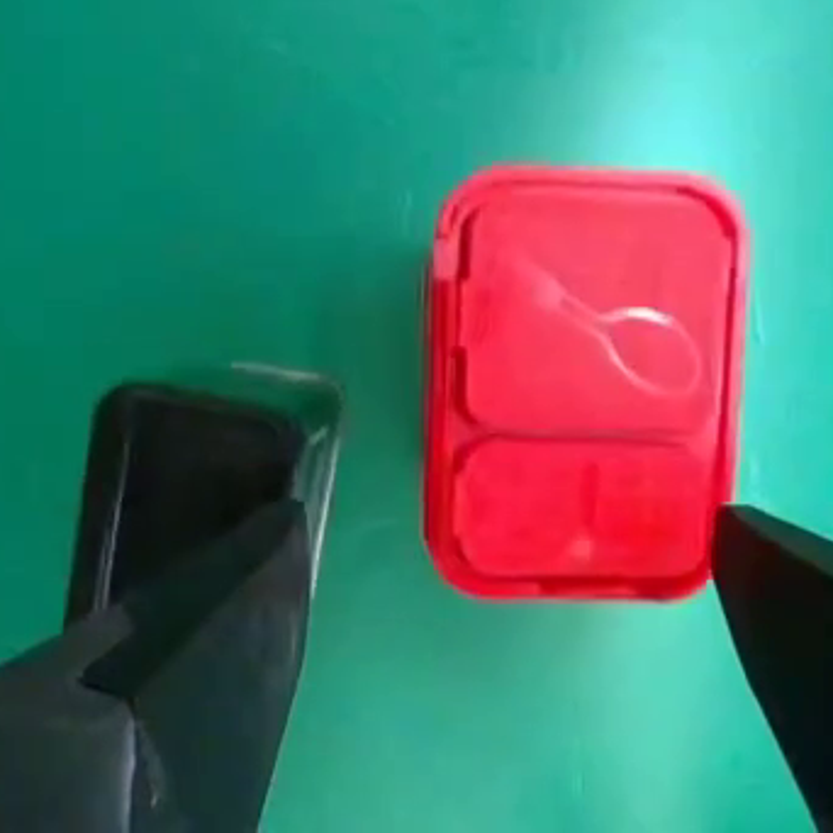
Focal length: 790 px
### What translation of the gripper, in its own frame, lands the fingertips on the red-lidded rectangular tin near (585, 381)?
Right by 1.0 centimeters, up by 1.9 centimeters, forward by 1.0 centimeters.

### Checking alignment with the black rectangular tin near (196, 478): does the arm go left or right?
Left.

### Along the approach direction, how far is the black rectangular tin near (196, 478) past the fingertips?
0.6 centimeters.

